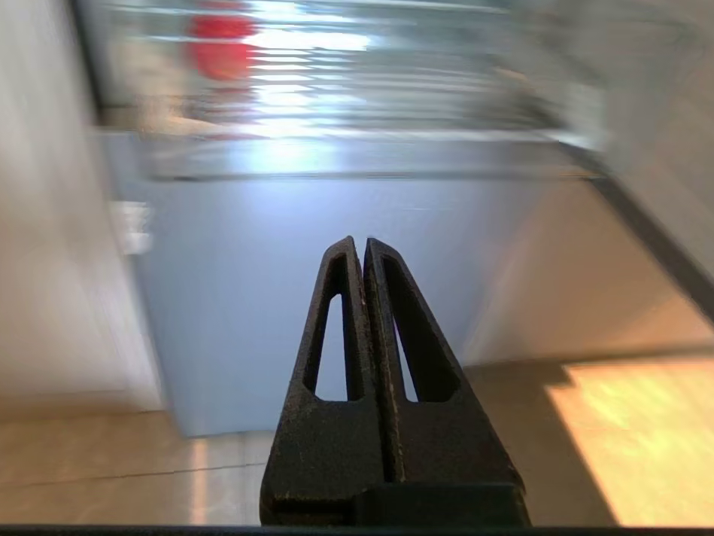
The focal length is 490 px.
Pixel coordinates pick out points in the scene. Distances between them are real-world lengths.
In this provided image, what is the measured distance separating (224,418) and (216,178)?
61.4 centimetres

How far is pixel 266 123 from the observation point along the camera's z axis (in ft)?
1.934

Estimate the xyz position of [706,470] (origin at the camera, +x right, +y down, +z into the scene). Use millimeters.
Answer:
(815, 476, 1214)

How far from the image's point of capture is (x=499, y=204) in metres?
0.760

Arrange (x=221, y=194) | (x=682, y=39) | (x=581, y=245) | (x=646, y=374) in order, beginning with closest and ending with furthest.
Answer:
(x=682, y=39)
(x=221, y=194)
(x=581, y=245)
(x=646, y=374)

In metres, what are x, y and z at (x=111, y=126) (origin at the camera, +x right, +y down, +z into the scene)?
(-0.291, -0.169, 0.560)

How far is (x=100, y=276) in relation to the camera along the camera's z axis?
802 mm

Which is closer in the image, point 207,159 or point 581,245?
point 207,159

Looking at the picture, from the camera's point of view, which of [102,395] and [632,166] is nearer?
[632,166]

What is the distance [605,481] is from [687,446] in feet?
0.843

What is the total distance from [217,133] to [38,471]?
881mm

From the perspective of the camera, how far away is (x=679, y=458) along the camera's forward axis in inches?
48.25

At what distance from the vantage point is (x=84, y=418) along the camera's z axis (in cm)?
108.1

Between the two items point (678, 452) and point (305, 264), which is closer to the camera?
point (305, 264)

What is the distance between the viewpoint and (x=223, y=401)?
993mm

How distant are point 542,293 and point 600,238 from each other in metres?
0.160

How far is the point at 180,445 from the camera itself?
107.5 centimetres

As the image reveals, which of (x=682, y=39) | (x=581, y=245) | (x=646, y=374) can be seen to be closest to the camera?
(x=682, y=39)

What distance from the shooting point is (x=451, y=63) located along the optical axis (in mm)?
618

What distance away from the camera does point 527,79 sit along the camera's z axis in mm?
608

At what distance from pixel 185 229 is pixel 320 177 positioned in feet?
0.663

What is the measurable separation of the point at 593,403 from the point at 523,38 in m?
1.012

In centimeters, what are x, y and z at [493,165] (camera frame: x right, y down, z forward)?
(18.7, -14.4, 69.7)
